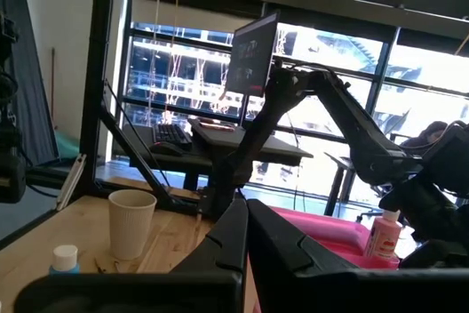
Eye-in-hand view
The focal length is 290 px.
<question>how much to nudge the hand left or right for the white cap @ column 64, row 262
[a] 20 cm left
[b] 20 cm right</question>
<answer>[a]</answer>
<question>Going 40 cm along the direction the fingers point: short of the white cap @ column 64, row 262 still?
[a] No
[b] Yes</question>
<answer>[a]</answer>
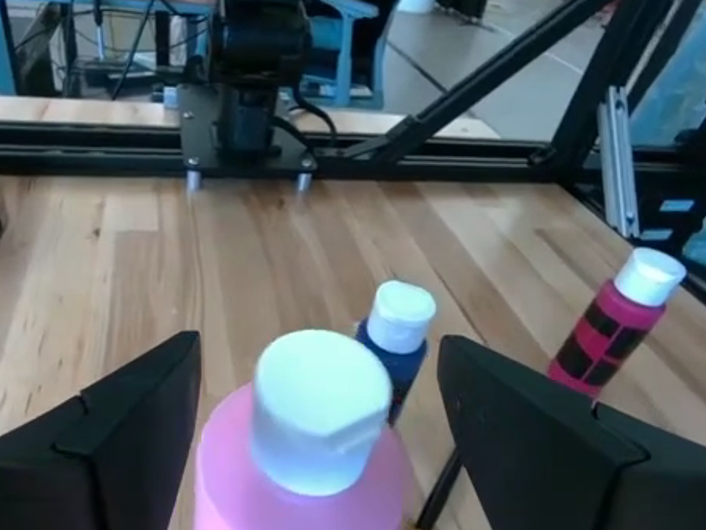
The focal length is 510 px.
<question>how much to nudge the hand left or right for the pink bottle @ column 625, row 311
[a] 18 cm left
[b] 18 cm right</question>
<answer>[b]</answer>
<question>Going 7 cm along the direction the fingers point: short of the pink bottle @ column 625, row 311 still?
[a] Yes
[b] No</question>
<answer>[a]</answer>
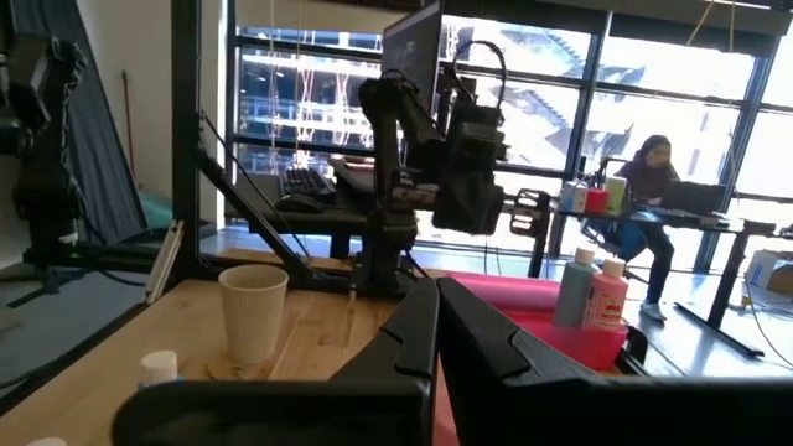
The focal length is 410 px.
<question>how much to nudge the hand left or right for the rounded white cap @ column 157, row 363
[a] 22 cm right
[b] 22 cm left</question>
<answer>[b]</answer>
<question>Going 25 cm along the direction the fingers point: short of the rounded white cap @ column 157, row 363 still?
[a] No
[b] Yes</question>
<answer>[a]</answer>
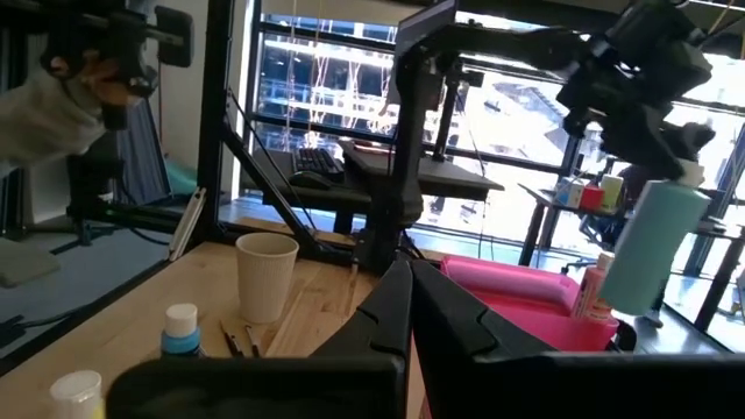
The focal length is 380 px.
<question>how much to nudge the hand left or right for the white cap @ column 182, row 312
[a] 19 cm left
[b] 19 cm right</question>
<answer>[a]</answer>
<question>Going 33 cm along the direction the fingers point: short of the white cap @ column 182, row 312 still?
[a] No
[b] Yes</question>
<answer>[a]</answer>
